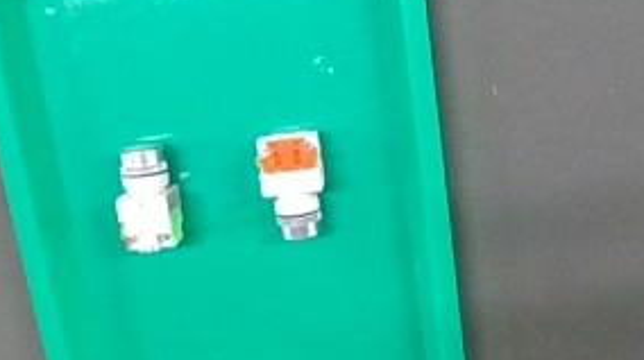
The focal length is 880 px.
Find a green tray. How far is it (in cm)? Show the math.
Position in the image: (221, 30)
Endpoints: (11, 212), (441, 158)
Size in pixels = √((441 - 11)² + (212 - 158)²) = 433 px
True size ≈ 26.3 cm
Distance = focal length · true size / size in pixels = 880 · 26.3 / 433 = 53.5 cm
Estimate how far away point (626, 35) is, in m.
0.54
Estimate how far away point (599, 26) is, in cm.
53.8
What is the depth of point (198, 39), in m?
0.54
